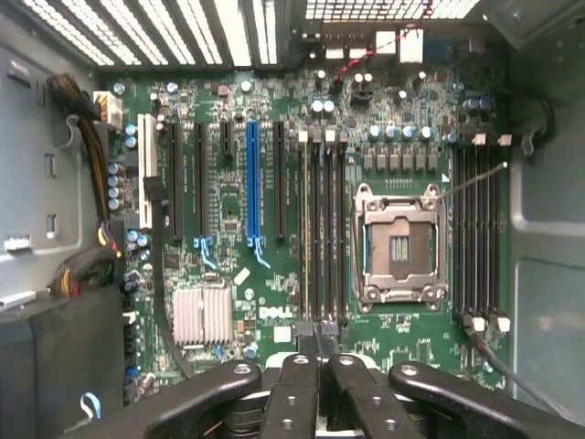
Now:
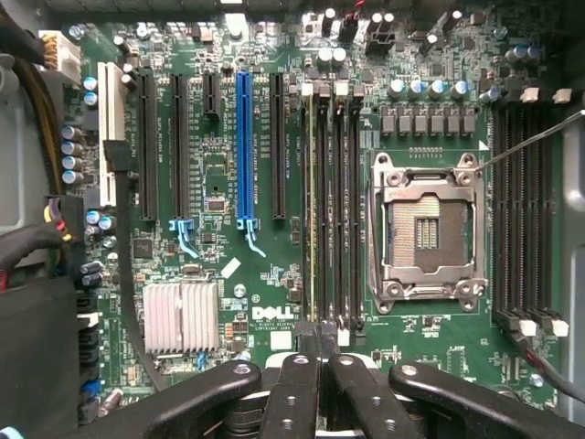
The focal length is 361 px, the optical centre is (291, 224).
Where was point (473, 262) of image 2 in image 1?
[437, 272]
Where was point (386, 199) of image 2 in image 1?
[366, 222]
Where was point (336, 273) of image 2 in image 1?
[326, 280]
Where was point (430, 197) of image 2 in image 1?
[402, 219]
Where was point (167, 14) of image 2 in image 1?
[191, 73]
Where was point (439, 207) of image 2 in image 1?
[409, 227]
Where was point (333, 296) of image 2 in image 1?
[324, 299]
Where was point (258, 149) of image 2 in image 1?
[264, 181]
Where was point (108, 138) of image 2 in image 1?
[146, 175]
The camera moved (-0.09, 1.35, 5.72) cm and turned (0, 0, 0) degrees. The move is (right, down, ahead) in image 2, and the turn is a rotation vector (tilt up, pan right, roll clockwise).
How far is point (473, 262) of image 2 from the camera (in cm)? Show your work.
Match in image 1: (437, 272)
Lens distortion: small
With the camera's turn undone = (437, 272) rotated by (0, 0, 0) degrees = (437, 272)
Disparity in x = 437 - 473 = -36 px
Pixels from centre = 437 - 291 = 146 px
Depth = (focal length × move right - pixels from centre × move ahead) / disparity = (361 × (-0.09) - 146 × 5.72) / (-36) = (-32.49 - 835.12) / (-36) = -867.61 / (-36) = 24.1 cm
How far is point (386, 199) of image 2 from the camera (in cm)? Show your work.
Match in image 1: (366, 222)
Lens distortion: small
With the camera's turn undone = (366, 222) rotated by (0, 0, 0) degrees = (366, 222)
Disparity in y = 222 - 199 = 23 px
Pixels from centre = 222 - 224 = -2 px
Depth = (focal length × move down - pixels from centre × move ahead) / disparity = (361 × 1.35 - (-2) × 5.72) / 23 = (487.35 - (-11.44)) / 23 = 498.79 / 23 = 21.7 cm
